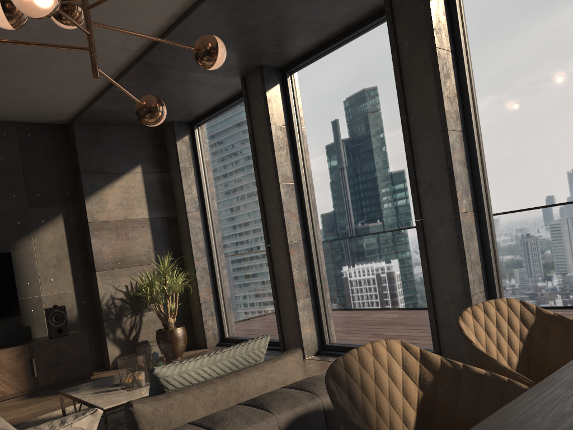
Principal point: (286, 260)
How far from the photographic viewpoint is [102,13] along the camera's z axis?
3.67m

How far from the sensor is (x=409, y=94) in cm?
378

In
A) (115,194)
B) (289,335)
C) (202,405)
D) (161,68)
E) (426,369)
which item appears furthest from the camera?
(115,194)

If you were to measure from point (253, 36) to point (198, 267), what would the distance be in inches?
123

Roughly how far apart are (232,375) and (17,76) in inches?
161

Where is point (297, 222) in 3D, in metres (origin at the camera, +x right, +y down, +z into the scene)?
(0.12, -0.39, 5.12)

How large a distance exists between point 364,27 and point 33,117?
3.86 metres

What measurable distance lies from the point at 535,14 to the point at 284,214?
2.68 m

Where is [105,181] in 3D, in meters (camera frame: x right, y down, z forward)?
(-2.25, -0.98, 6.13)

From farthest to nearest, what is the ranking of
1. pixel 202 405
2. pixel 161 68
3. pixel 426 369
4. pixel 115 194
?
pixel 115 194 > pixel 161 68 > pixel 202 405 > pixel 426 369

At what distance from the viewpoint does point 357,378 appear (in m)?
1.24

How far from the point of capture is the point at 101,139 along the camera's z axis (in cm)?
614

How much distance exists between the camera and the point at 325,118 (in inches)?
190

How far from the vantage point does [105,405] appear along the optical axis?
312cm

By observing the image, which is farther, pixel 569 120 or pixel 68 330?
pixel 68 330

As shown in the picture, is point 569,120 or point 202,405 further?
point 569,120

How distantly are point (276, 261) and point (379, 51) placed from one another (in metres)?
2.26

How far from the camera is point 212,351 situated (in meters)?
6.26

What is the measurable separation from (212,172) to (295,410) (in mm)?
5099

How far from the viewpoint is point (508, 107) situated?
350 centimetres

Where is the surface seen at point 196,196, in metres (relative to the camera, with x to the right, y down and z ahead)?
(-1.20, -0.85, 6.57)

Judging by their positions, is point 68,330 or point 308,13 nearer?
point 308,13

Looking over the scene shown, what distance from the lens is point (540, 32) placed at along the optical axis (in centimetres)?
329
